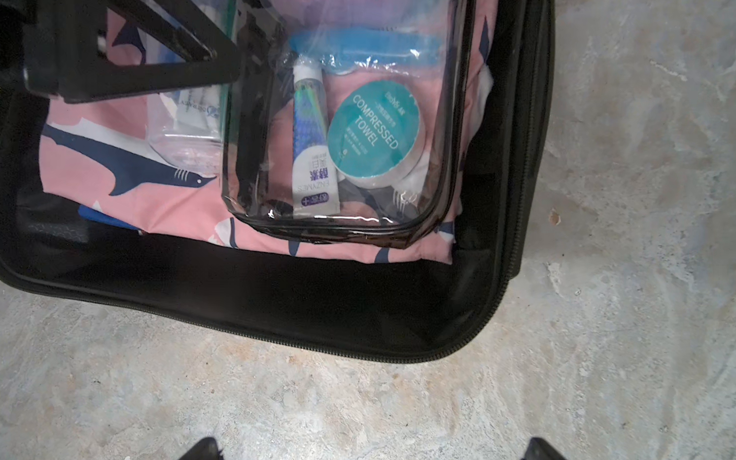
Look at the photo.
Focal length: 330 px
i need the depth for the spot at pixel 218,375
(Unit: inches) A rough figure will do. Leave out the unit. 12
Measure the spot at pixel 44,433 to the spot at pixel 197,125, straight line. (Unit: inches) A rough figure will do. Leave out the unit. 15
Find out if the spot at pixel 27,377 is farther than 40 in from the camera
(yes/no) No.
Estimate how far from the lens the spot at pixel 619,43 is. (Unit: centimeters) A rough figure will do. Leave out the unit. 27
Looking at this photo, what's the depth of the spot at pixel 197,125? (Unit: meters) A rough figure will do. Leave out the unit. 0.24
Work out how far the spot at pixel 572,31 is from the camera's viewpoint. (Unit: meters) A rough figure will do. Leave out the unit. 0.29
